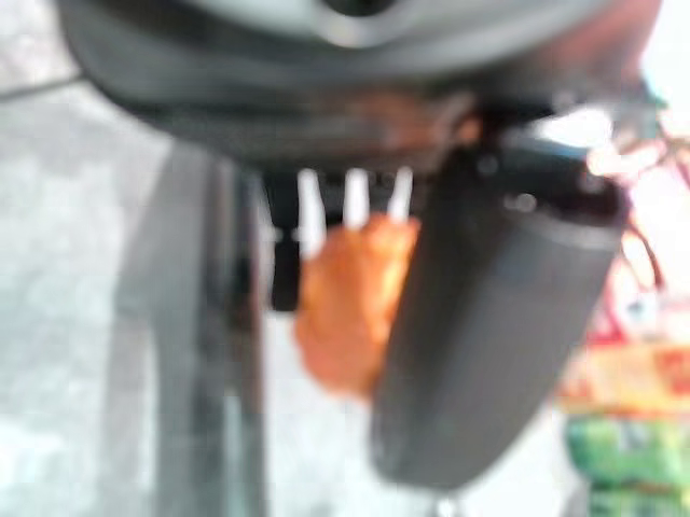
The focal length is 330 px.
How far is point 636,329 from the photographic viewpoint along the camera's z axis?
0.343 meters

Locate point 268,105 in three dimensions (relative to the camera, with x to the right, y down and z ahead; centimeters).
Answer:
(-1.3, -2.3, 4.5)

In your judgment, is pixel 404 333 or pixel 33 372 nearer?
pixel 404 333

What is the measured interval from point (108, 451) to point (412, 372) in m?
0.133

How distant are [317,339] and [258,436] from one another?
0.067 metres

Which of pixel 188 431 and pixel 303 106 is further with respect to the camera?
pixel 188 431

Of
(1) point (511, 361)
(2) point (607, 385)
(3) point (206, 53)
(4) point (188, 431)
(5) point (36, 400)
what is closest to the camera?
(3) point (206, 53)

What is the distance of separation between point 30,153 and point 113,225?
4.2cm

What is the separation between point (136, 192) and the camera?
16.4cm

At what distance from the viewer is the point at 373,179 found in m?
0.121

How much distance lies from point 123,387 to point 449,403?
0.451ft

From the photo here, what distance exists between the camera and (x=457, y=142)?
0.058m

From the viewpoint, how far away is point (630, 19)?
0.038 m

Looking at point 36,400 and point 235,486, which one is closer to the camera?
point 36,400

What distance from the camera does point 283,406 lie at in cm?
17.7

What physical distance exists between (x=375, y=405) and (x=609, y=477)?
36.0 cm

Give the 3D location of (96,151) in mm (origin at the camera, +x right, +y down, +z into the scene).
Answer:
(-127, -57, 157)

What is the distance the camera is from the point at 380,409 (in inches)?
3.27

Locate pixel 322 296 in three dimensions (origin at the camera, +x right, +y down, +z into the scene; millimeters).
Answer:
(-16, 11, 136)

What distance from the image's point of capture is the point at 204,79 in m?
0.042

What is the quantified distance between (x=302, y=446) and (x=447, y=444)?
12.9cm

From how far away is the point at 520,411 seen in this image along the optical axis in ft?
0.226

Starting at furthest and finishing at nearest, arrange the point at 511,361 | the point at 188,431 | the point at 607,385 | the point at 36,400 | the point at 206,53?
1. the point at 607,385
2. the point at 188,431
3. the point at 36,400
4. the point at 511,361
5. the point at 206,53
